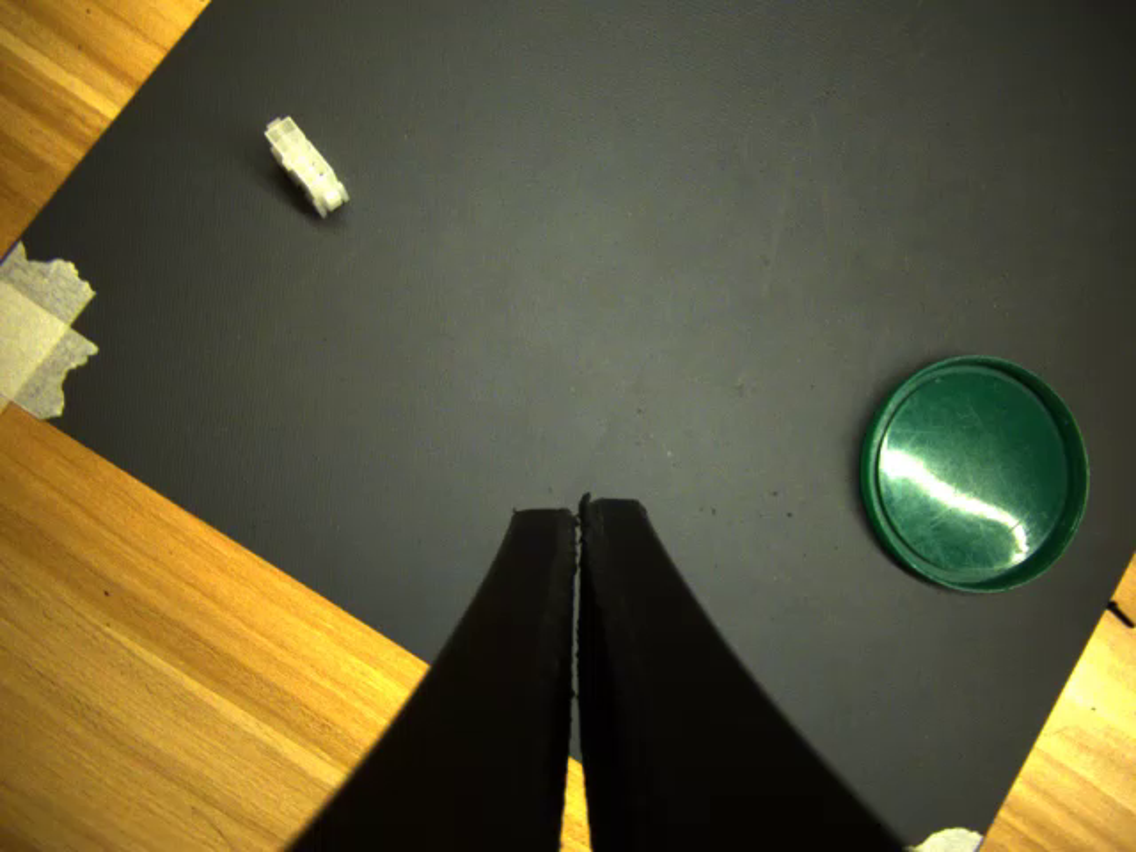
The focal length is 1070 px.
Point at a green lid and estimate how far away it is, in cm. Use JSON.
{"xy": [975, 469], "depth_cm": 38.1}
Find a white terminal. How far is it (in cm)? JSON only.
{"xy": [306, 169], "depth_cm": 34.1}
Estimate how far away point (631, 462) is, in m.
0.37
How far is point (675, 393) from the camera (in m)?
0.37
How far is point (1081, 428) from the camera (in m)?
0.39
